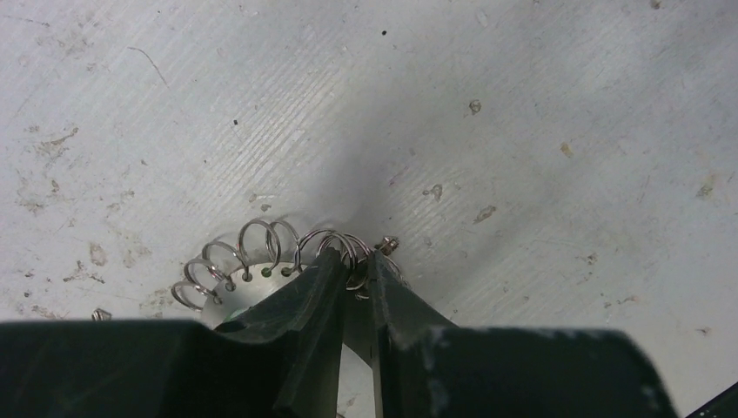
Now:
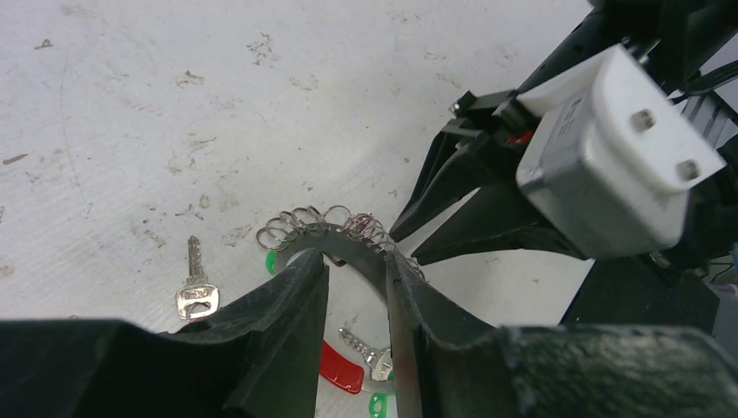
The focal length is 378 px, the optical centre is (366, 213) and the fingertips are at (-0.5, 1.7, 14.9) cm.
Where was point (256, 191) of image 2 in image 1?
[172, 224]
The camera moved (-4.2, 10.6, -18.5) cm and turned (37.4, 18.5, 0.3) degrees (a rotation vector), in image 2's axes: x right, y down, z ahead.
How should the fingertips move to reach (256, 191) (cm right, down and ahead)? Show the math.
Match in image 1: (172, 224)
Lens distortion: small
With the camera's turn undone = (172, 224) rotated by (-37.4, -18.5, -0.3) degrees = (-144, 587)
Shift in x = -144 - 256 = -400 px
Pixels from centre = -144 - 366 = -510 px
Depth = (focal length * move right - pixels from centre * move ahead) / shift = (378 * (-4.2) - (-510) * (-18.5)) / (-400) = (-1587.6 - 9435) / (-400) = -11022.6 / (-400) = 27.6 cm
Right of the camera = (x - centre x) * depth / focal length = (256 - 366) * 27.6 / 378 = -8.0 cm
Down from the camera = (y - centre y) * depth / focal length = (191 - 213) * 27.6 / 378 = -1.6 cm
From the fingertips = (right, down, depth) - fingertips = (-8.0, -1.6, 27.6) - (-0.5, 1.7, 14.9) = (-7.5, -3.3, 12.7) cm
Would closing now pinch that exact spot? no
